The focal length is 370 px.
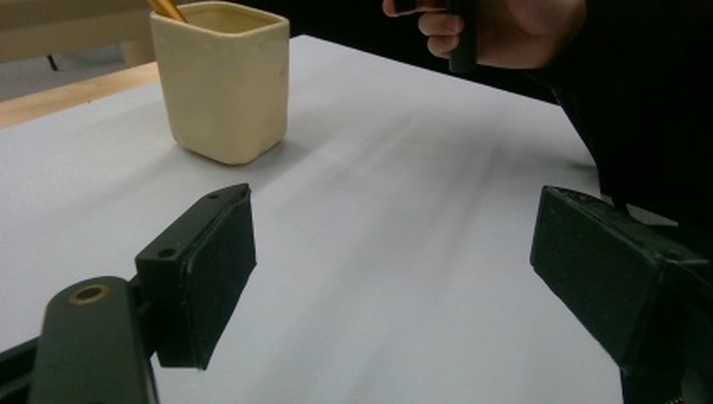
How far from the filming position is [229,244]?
3.27 inches

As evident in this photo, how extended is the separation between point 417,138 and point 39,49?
165.2 cm

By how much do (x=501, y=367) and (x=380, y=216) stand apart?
136 millimetres

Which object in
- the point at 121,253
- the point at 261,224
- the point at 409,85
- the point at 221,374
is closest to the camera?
the point at 221,374

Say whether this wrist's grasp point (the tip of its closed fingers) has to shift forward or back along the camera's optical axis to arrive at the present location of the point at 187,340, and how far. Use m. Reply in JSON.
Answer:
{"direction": "back", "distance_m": 0.044}

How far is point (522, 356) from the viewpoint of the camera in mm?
212

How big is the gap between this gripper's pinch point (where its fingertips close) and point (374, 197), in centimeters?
19.9

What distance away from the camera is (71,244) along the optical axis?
231mm

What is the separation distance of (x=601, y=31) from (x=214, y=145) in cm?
33.7

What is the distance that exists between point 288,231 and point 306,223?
16mm

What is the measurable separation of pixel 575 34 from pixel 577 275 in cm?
30.8

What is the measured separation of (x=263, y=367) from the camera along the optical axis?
0.19 metres

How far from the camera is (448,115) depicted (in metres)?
0.46

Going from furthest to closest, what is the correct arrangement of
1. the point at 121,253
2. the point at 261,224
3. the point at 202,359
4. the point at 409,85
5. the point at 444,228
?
the point at 409,85
the point at 444,228
the point at 261,224
the point at 121,253
the point at 202,359

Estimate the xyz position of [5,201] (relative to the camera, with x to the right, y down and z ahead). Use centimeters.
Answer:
(-24.4, -0.1, 25.2)

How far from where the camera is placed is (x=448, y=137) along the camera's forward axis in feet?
1.35

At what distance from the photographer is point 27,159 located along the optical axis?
29.2 cm

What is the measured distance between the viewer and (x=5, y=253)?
8.64 inches

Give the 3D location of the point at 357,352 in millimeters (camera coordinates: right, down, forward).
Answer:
(0, 83, 201)

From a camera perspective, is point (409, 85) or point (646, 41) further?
point (409, 85)

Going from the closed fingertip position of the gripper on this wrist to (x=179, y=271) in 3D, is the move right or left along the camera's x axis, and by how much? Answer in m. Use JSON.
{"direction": "left", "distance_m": 0.041}

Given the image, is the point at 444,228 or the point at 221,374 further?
the point at 444,228

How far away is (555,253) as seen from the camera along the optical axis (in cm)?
8.9

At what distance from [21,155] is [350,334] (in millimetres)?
303

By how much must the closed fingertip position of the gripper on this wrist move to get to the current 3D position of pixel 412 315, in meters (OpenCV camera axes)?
(0.025, 0.068, 0.113)

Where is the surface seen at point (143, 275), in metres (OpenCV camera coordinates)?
(-0.038, 0.013, 0.065)

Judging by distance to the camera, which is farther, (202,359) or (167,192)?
(167,192)
